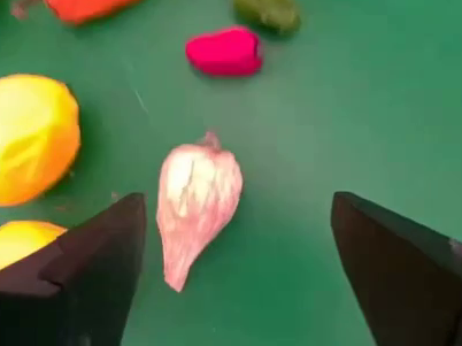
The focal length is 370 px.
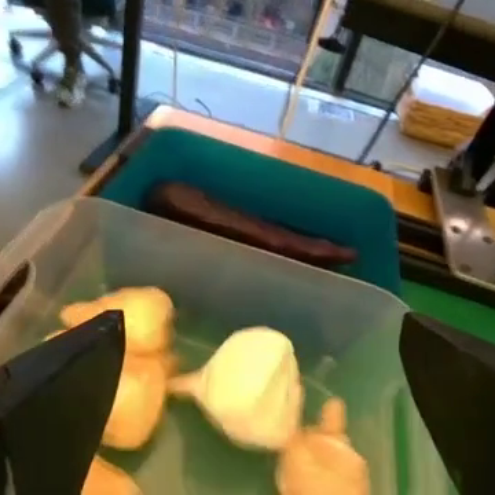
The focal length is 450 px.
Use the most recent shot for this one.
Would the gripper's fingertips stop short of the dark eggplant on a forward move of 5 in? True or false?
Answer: true
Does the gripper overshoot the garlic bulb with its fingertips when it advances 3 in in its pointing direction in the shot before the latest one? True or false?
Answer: true
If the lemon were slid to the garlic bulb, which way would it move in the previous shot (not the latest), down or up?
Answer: down
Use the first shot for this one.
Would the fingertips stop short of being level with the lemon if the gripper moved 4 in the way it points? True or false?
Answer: false
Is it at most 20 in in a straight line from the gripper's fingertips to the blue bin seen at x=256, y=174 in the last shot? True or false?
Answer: true
